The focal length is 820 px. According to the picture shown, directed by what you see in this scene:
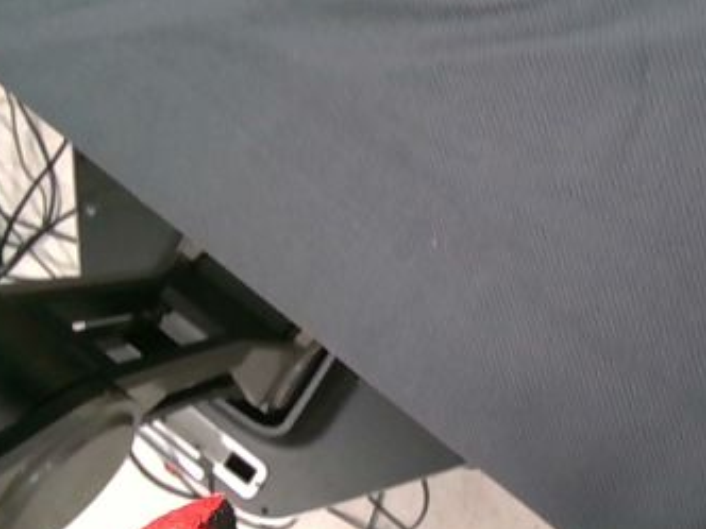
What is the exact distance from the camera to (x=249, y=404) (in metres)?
0.98

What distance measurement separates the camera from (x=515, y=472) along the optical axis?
0.19 m

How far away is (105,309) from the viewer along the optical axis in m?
0.75

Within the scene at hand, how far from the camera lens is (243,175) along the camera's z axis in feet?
0.66

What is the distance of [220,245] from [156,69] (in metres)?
0.04

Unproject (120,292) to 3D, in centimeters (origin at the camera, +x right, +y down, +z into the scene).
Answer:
(-20.3, 2.6, 77.0)

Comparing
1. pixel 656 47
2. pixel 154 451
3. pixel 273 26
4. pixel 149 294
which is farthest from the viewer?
pixel 154 451

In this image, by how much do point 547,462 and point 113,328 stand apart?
0.66m

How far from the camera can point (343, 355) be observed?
0.20 m

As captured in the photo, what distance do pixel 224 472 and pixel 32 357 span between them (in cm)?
55.8

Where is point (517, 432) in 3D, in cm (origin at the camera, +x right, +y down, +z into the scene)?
(3.8, 3.9, 18.5)

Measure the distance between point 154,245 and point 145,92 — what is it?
82.2 cm

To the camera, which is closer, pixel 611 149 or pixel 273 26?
pixel 611 149

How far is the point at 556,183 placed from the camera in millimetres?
167

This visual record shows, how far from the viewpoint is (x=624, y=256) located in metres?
0.17

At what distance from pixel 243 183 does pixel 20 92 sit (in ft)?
0.21

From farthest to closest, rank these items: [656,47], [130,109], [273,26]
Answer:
[130,109], [273,26], [656,47]

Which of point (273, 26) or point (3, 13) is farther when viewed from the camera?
point (3, 13)

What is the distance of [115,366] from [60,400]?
0.314ft

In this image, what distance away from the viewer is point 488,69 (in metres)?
0.17

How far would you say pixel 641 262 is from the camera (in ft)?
0.54

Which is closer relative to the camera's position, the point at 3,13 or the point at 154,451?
the point at 3,13

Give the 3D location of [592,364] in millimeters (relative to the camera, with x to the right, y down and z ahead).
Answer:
(52, 22, 173)
